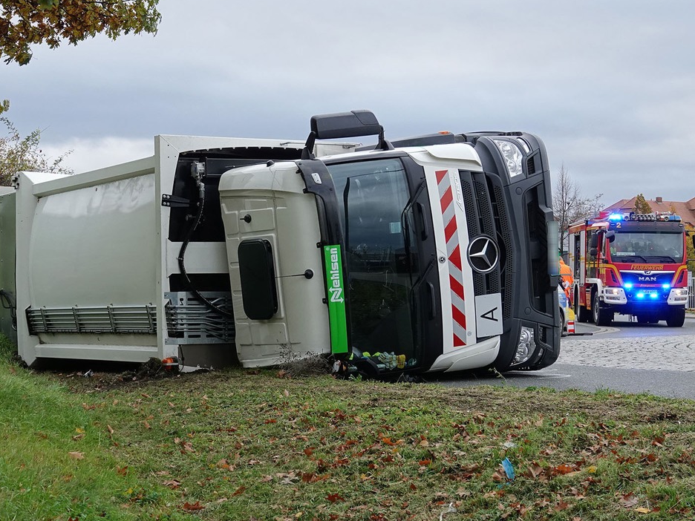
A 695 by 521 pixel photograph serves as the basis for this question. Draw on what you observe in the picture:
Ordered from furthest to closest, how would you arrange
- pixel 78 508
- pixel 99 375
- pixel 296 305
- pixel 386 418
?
pixel 99 375
pixel 296 305
pixel 386 418
pixel 78 508

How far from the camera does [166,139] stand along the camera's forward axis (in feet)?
31.9

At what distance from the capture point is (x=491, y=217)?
959cm

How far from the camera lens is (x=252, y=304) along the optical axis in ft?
30.1

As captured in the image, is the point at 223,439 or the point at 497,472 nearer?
the point at 497,472

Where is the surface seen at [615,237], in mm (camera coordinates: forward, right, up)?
(27270, 7332, 639)

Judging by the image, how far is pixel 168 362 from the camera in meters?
9.62

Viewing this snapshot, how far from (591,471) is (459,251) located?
4648 mm

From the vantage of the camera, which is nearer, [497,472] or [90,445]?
[497,472]

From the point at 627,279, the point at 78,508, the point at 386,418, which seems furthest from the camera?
the point at 627,279

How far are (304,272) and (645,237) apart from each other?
20317mm

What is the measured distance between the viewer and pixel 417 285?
9151 millimetres

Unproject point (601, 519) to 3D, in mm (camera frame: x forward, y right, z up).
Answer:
(4281, 1088, -1111)

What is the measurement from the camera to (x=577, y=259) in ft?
99.2

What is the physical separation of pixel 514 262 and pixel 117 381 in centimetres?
413

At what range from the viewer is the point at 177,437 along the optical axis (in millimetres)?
6981

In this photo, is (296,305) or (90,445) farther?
(296,305)

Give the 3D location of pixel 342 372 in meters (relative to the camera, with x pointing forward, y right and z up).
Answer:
(9.03, -0.04, -1.02)

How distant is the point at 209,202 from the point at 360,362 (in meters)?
2.23

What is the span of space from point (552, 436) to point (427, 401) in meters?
1.78

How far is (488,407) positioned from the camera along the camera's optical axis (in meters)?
6.86

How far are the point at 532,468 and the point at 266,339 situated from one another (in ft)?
15.2

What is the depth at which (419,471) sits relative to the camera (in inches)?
211
